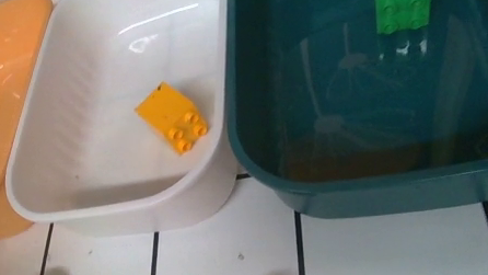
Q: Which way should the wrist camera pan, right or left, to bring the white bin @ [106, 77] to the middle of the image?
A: left
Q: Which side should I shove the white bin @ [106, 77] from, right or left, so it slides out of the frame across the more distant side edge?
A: left
